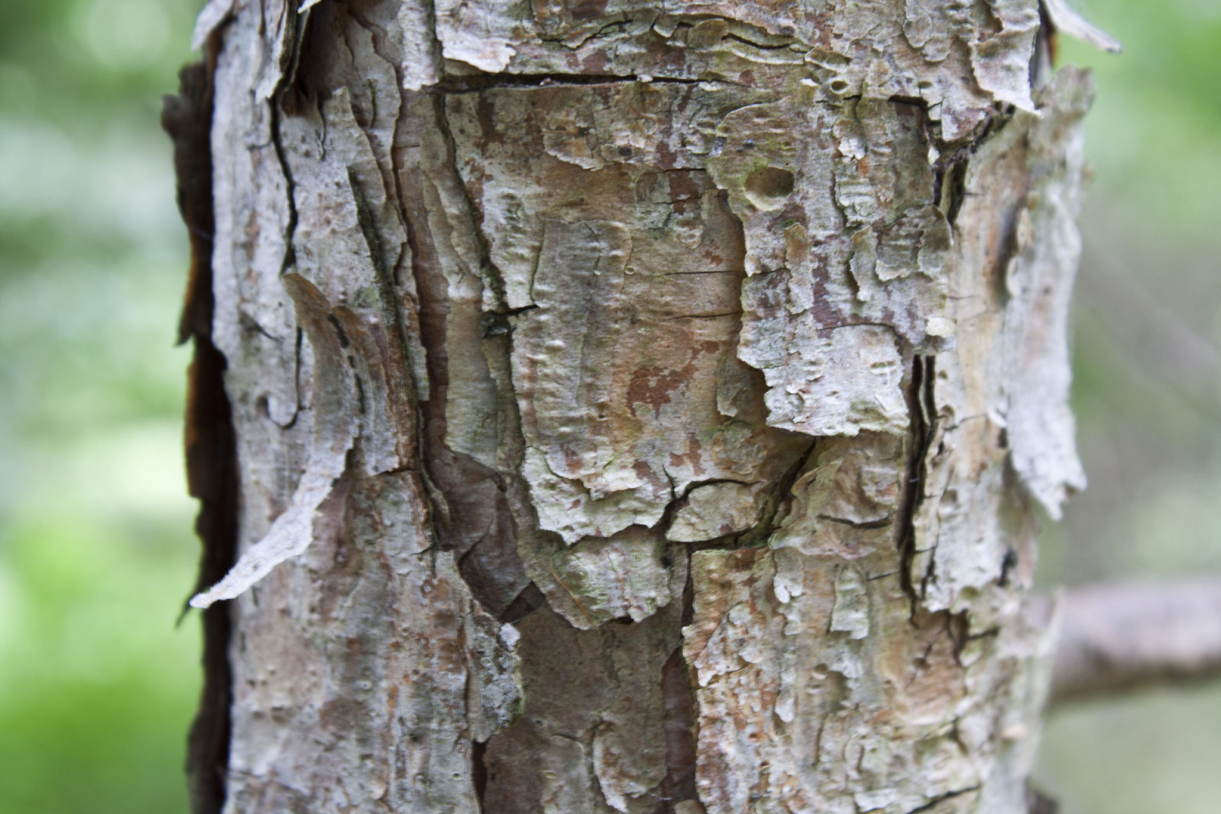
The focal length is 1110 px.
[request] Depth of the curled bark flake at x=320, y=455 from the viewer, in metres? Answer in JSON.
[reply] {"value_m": 0.193}
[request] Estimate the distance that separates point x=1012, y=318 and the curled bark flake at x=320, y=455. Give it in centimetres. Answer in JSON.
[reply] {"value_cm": 13.0}
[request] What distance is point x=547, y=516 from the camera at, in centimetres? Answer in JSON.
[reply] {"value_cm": 18.2}
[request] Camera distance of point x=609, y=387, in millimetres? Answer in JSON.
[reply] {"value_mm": 179}
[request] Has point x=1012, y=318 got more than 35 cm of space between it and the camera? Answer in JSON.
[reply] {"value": false}
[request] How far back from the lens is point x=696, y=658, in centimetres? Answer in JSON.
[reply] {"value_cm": 18.7}
